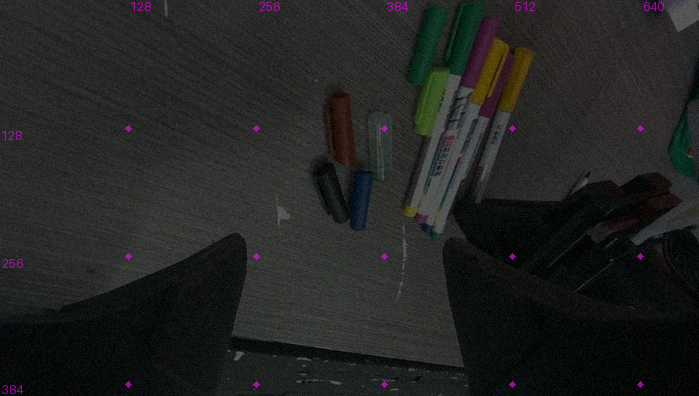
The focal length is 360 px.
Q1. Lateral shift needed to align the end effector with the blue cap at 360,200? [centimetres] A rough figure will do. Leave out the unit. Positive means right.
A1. 1

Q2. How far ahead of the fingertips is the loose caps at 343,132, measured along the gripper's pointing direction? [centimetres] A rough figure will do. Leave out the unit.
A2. 8

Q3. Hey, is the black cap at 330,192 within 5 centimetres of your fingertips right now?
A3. No

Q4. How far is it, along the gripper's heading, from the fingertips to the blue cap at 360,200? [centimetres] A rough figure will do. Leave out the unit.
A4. 6

